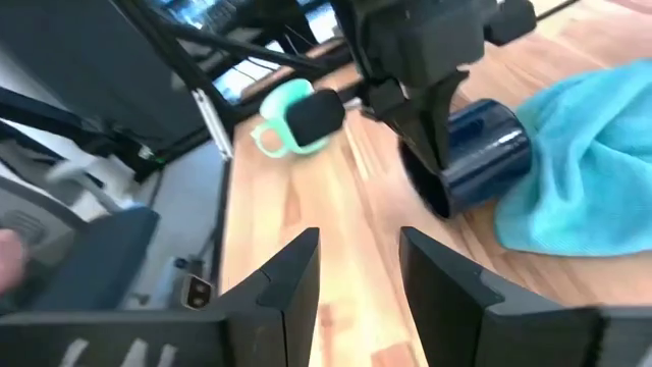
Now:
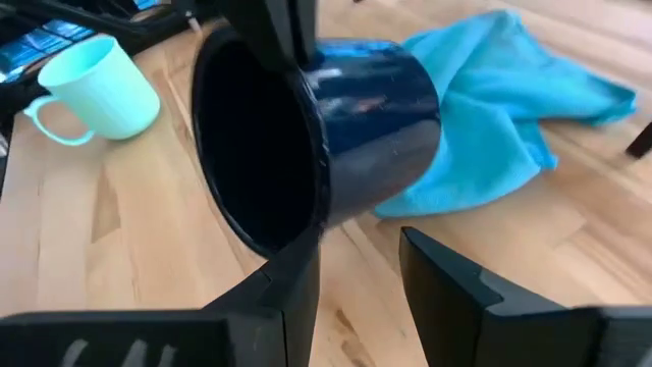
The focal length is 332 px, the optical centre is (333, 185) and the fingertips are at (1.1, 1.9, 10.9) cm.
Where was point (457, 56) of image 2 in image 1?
[612, 105]
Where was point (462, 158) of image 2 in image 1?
[598, 209]
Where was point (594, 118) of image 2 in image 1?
out of view
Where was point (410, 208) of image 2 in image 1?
[533, 244]
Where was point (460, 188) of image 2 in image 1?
[592, 236]
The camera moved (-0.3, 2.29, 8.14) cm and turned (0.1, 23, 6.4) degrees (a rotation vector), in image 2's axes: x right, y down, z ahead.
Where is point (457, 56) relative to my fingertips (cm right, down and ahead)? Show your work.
Same point in image 1: (612, 105)
Lens distortion: small
Corrected for the turn = (612, 105) rotated by (-0.1, -23, -6.4) degrees = (427, 103)
Shift in y = 103 - 56 = 47 px
Pixels from centre = 103 - 185 = -82 px
Depth = (focal length * move down - pixels from centre * move ahead) / shift = (332 * 2.29 - (-82) * 8.14) / 47 = (760.28 - (-667.48)) / 47 = 1427.76 / 47 = 30.4 cm
Right of the camera ≈ 11.5 cm
Down from the camera ≈ -11.9 cm
From the fingertips = (right, down, depth) - fingertips = (11.5, -11.9, 30.4) - (1.1, 1.9, 10.9) = (10.4, -13.8, 19.5) cm
Would the fingertips close on that exact spot? no
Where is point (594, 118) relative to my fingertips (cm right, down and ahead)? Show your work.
Same point in image 1: out of view, so can't triangulate
Estimated depth ≈ 26.6 cm
Right of the camera ≈ 21.2 cm
Down from the camera ≈ -5.4 cm
From the fingertips = (right, down, depth) - fingertips = (21.2, -5.4, 26.6) - (1.1, 1.9, 10.9) = (20.1, -7.3, 15.7) cm
Would the fingertips close on that exact spot? no
